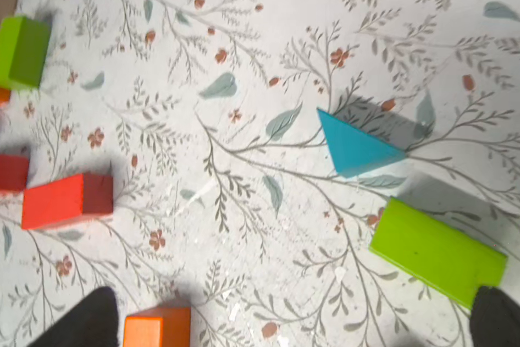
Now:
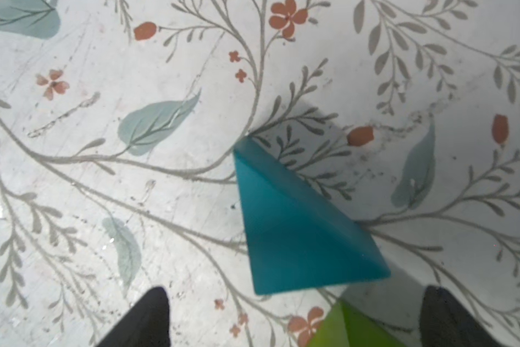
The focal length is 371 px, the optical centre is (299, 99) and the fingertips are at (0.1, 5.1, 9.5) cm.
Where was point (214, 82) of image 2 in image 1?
[308, 97]
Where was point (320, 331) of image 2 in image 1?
[385, 218]
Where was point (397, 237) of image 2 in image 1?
[422, 156]
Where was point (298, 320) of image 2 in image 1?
[373, 217]
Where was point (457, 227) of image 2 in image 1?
[457, 143]
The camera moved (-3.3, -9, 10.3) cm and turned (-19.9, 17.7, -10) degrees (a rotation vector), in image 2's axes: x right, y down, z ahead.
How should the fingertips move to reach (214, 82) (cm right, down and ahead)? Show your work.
Same point in image 1: (308, 97)
Lens distortion: small
Without the rotation = (308, 97) rotated by (19.9, -17.7, 10) degrees = (199, -50)
Disparity in y = -50 − 82 = -132 px
Pixels from centre = -50 − 99 = -149 px
Depth = (focal length × move down − pixels from centre × move ahead) ÷ disparity = (371 × (-9) − (-149) × 10.3) ÷ (-132) = (-3339 − (-1534.7)) ÷ (-132) = -1804.3 ÷ (-132) = 13.7 cm
Right of the camera = (x − centre x) × depth ÷ focal length = (214 − 299) × 13.7 ÷ 371 = -3.1 cm
Down from the camera = (y − centre y) × depth ÷ focal length = (82 − 99) × 13.7 ÷ 371 = -0.6 cm
From the fingertips = (right, down, depth) − fingertips = (-3.1, -0.6, 13.7) − (0.1, 5.1, 9.5) = (-3.2, -5.7, 4.2) cm
Would closing now pinch that exact spot? no
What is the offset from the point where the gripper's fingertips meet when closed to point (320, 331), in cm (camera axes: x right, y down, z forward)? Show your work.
Same point in image 1: (385, 218)
Lens distortion: small
Without the rotation = (385, 218) rotated by (19.9, -17.7, 10) degrees = (257, 87)
Disparity in y = 87 − 331 = -244 px
Pixels from centre = 87 − 99 = -12 px
Depth = (focal length × move down − pixels from centre × move ahead) ÷ disparity = (371 × (-9) − (-12) × 10.3) ÷ (-244) = (-3339 − (-123.6)) ÷ (-244) = -3215.4 ÷ (-244) = 13.2 cm
Right of the camera ≈ 0.8 cm
Down from the camera ≈ 7.7 cm
From the fingertips = (right, down, depth) − fingertips = (0.8, 7.7, 13.2) − (0.1, 5.1, 9.5) = (0.7, 2.6, 3.7) cm
Would closing now pinch that exact spot? no
